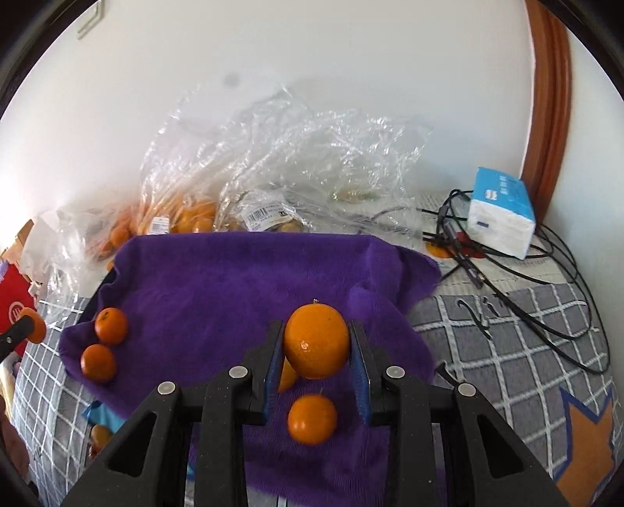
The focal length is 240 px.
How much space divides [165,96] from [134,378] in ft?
1.290

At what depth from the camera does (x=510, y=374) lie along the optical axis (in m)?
0.133

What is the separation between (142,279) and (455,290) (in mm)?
361

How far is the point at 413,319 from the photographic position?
0.601 ft

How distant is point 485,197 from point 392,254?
0.486 ft

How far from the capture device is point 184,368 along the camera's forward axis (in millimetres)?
169

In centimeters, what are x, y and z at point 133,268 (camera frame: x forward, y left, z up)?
(25.4, 24.5, -0.4)

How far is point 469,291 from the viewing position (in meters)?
0.198

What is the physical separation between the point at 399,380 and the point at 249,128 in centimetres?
32.9

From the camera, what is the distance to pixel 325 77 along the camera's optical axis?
0.825 ft

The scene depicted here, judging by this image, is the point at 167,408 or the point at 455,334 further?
the point at 455,334

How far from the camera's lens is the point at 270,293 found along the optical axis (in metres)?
0.220

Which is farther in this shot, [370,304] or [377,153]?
[377,153]

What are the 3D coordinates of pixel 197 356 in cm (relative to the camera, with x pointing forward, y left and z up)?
(17.8, 10.3, -7.8)

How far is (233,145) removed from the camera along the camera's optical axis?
0.289 meters

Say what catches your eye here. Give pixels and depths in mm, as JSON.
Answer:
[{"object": "loose orange", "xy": [312, 419], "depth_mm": 118}, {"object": "mandarin", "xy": [317, 341], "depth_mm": 98}, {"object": "tissue pack", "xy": [501, 218], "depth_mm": 209}]

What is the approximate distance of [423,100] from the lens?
260 mm

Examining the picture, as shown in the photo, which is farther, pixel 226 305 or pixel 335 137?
pixel 335 137
